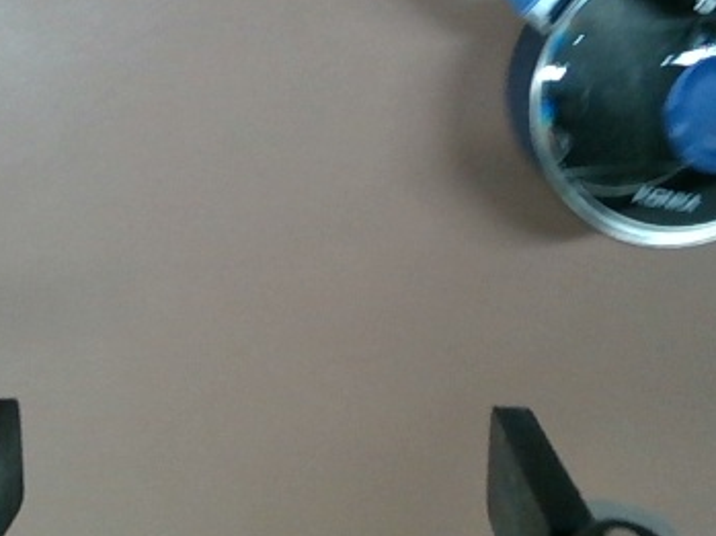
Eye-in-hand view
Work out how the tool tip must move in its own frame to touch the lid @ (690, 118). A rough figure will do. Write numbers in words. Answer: Twenty-one centimetres right, six centimetres up, twenty-five centimetres forward
